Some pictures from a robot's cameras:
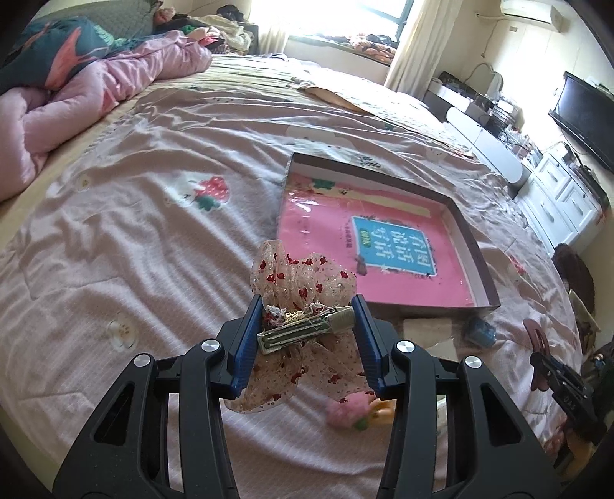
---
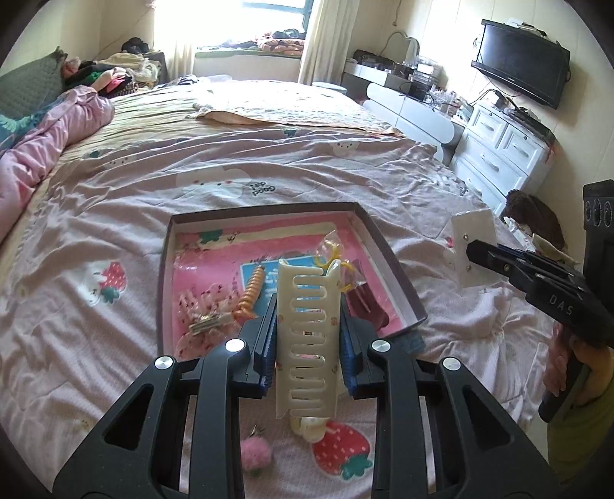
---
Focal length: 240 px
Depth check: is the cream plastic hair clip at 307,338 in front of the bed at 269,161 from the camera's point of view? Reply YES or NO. YES
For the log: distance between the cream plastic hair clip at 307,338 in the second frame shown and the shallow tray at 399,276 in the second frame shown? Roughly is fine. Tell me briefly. Straight line: 25 cm.
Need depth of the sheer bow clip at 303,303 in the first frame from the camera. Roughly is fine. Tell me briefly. 11 cm, roughly.
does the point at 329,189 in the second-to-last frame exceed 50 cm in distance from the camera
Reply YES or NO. NO
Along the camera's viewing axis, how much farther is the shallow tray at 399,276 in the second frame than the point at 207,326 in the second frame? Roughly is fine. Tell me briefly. Close to 9 cm.
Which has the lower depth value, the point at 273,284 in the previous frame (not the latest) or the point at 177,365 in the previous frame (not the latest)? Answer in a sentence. The point at 177,365 in the previous frame (not the latest) is in front.
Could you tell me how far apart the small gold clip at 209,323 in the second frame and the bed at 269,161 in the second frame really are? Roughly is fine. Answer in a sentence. My estimate is 39 cm.
